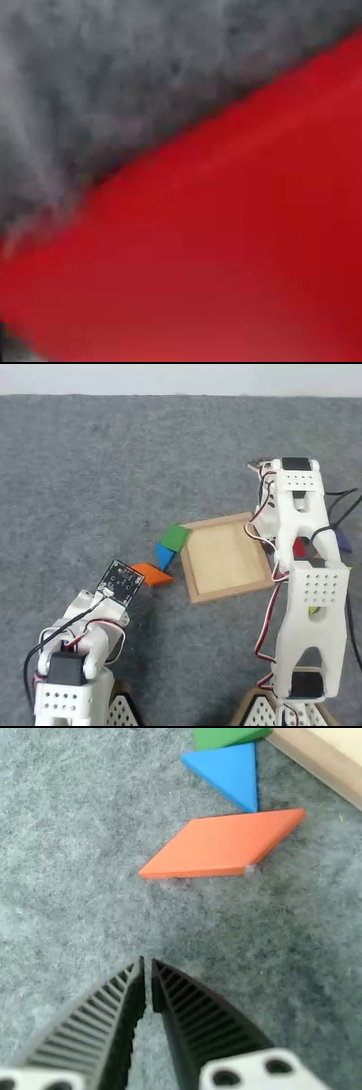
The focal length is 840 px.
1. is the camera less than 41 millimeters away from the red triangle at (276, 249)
No
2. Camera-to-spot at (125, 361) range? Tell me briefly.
Roughly 104 millimeters from the viewpoint.
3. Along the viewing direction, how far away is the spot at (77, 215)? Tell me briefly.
About 95 millimeters.
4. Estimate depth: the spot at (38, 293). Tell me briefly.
The depth is 98 millimeters.
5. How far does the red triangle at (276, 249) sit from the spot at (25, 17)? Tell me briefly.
approx 37 millimeters
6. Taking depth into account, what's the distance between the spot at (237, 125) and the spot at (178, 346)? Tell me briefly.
Around 30 millimeters.
